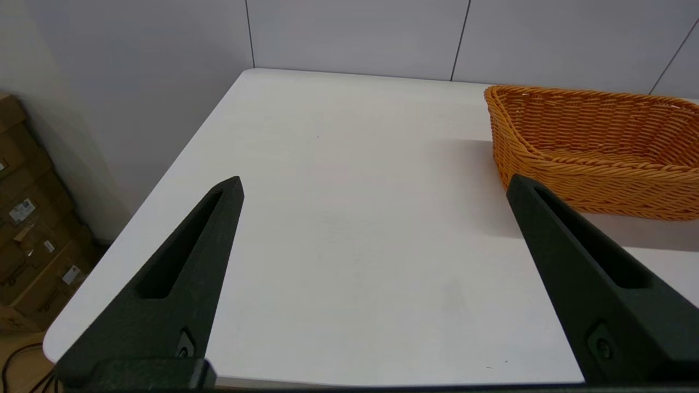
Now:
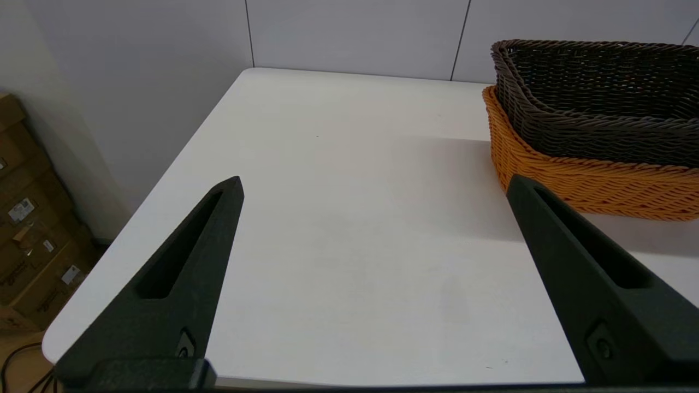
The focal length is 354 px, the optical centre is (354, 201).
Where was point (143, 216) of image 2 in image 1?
[143, 216]
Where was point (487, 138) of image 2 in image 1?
[489, 139]
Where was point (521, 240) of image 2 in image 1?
[522, 239]
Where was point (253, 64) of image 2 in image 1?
[254, 65]
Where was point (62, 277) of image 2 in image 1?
[63, 277]
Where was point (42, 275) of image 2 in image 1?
[43, 276]
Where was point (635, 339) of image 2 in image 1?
on the gripper
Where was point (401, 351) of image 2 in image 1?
[402, 352]
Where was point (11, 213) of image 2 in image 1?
[11, 213]
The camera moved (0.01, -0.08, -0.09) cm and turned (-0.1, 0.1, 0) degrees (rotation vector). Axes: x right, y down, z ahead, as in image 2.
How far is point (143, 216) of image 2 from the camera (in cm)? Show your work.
Same point in image 1: (143, 216)
Lens distortion: small
With the camera's turn undone = (143, 216) rotated by (0.1, -0.1, 0) degrees = (142, 215)
Parallax in x = 142 - 143 = -1 px, too small to triangulate
Depth: about 36.9 cm
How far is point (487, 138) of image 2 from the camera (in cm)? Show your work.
Same point in image 1: (489, 139)
Lens distortion: small
With the camera's turn undone = (489, 139) rotated by (0.1, -0.1, 0) degrees = (488, 138)
Parallax in x = 488 - 487 = 1 px, too small to triangulate
Depth: about 55.1 cm
